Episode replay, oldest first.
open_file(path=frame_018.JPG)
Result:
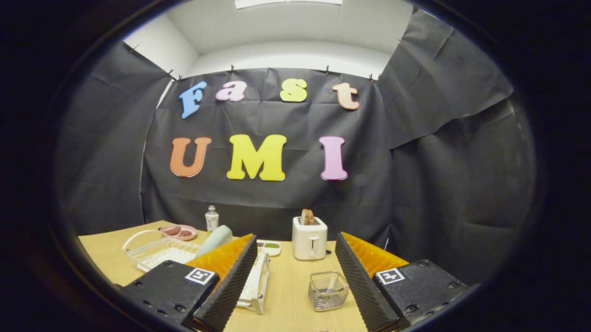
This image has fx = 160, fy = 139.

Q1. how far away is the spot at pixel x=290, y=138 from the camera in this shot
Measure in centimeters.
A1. 90.7 cm

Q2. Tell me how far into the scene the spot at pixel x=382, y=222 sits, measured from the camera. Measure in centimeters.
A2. 81.0 cm

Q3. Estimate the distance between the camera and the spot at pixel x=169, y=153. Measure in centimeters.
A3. 84.0 cm

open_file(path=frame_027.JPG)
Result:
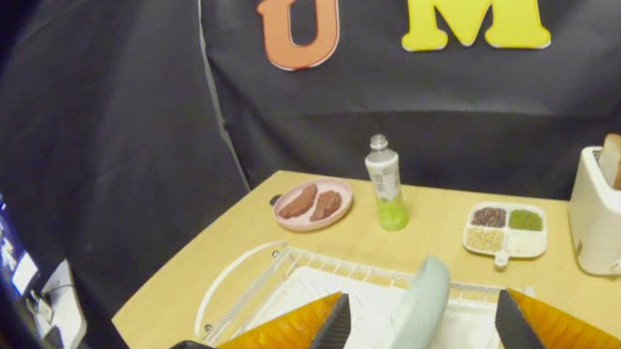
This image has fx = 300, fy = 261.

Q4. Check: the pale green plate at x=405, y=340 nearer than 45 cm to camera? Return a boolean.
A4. true

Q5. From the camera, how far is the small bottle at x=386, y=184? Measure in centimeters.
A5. 53.6 cm

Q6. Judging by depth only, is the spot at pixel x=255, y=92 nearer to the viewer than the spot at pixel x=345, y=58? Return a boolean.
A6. false

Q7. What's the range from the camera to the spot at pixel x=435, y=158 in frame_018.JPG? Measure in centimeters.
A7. 49.3 cm

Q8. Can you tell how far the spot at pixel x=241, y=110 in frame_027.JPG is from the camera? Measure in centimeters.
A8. 105.7 cm

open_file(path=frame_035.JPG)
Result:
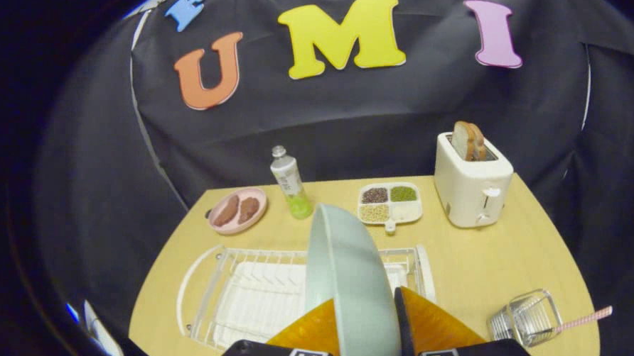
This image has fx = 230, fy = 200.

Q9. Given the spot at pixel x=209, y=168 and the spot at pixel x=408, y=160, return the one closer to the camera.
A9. the spot at pixel x=408, y=160

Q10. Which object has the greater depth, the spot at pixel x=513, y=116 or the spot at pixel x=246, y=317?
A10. the spot at pixel x=513, y=116

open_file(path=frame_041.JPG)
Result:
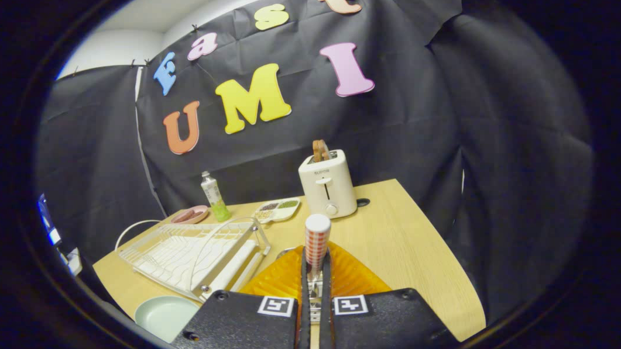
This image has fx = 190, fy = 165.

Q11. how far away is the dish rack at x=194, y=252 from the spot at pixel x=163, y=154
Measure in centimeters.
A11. 85.2 cm

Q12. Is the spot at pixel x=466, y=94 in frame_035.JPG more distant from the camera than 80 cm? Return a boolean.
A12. false

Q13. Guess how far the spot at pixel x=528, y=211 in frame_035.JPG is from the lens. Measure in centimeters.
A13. 40.2 cm

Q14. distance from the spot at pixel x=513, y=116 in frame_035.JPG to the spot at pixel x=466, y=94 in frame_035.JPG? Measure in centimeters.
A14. 18.1 cm

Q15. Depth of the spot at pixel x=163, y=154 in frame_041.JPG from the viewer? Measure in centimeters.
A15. 88.0 cm

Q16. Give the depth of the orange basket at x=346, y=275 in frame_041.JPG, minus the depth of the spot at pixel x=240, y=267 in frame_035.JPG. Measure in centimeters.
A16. -39.7 cm

